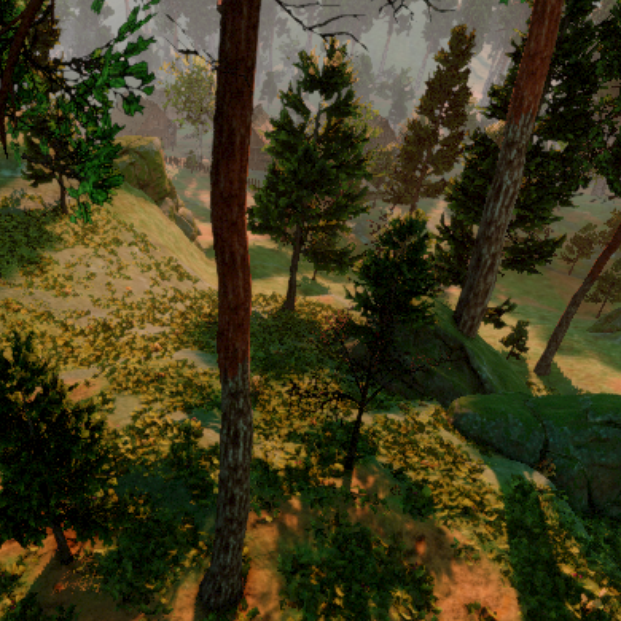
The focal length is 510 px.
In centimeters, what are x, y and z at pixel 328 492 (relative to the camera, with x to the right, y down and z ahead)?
(39, 476, 1312)

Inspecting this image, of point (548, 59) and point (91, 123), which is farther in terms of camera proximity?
point (548, 59)

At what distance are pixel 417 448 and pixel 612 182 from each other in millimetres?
20066

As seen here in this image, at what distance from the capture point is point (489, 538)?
13136 millimetres

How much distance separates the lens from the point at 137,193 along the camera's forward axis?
41.5 meters

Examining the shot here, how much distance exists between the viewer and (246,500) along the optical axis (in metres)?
8.60

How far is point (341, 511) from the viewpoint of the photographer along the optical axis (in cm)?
1252

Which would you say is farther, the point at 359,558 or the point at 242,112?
the point at 359,558

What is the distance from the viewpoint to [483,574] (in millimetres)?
12267

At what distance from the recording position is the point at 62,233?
31085mm

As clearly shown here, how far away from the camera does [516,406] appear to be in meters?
21.0

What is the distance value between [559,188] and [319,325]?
15.9 metres

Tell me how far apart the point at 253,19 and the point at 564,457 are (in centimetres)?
1864

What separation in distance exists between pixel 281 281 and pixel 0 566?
115 feet

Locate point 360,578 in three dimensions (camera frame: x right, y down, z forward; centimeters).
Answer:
(105, 600, 1123)

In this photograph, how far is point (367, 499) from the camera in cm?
1300

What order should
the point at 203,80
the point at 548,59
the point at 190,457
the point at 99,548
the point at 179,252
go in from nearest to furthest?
the point at 99,548 < the point at 190,457 < the point at 548,59 < the point at 179,252 < the point at 203,80

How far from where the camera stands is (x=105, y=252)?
106 feet

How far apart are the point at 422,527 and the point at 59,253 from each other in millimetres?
25682

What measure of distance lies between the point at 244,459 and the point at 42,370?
3.99 meters

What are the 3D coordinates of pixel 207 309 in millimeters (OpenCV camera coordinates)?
(-7183, 15, 34046)

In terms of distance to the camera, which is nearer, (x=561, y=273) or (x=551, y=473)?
(x=551, y=473)

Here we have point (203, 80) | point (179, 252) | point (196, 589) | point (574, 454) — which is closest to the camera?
point (196, 589)
